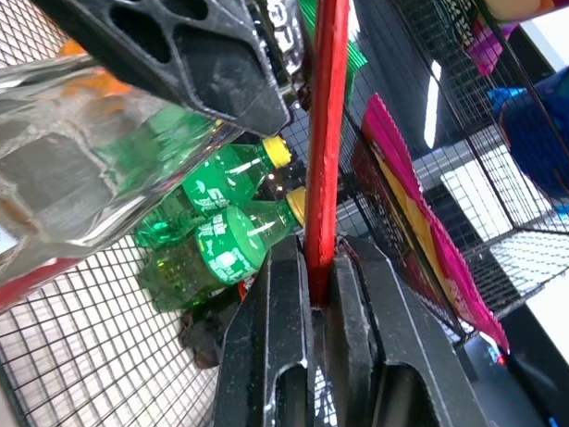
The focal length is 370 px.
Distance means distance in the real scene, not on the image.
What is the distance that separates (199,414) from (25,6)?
41.2 centimetres

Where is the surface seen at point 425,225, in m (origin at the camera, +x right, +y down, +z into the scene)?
(0.080, 0.007, 0.207)

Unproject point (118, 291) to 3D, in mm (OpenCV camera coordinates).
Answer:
(-127, 59, 274)

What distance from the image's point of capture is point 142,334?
27.5 cm

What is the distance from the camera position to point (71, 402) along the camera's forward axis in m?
0.190

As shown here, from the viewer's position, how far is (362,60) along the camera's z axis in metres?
0.212

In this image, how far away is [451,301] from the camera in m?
0.217

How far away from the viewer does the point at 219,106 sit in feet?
0.203

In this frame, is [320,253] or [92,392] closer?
[320,253]

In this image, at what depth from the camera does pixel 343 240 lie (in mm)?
85

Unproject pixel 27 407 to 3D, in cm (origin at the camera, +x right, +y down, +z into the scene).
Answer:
(-12.1, 9.1, 16.6)

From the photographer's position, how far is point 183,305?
1.005 feet

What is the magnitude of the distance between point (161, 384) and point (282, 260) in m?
0.240

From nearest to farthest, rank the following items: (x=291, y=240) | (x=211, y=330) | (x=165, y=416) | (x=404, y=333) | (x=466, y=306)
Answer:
(x=404, y=333), (x=291, y=240), (x=466, y=306), (x=165, y=416), (x=211, y=330)

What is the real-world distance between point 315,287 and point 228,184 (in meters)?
0.243

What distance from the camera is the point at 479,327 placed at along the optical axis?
0.199 m

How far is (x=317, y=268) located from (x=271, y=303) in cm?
1.8

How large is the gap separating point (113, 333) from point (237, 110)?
0.235 metres

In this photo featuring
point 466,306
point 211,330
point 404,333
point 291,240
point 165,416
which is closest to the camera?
point 404,333

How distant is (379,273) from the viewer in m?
0.073

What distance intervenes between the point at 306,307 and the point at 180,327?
0.300m

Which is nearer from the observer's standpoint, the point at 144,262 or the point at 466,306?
the point at 466,306
